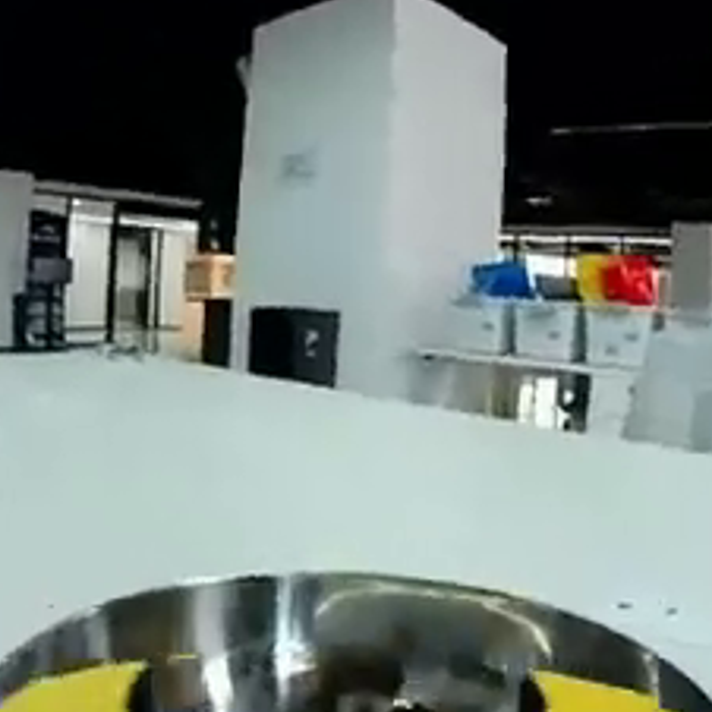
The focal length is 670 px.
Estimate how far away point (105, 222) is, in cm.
612.9
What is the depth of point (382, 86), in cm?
289.6
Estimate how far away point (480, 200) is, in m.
3.40
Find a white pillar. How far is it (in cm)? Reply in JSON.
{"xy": [379, 111], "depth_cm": 291.4}
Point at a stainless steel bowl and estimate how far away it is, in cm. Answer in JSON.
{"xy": [338, 710], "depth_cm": 19.5}
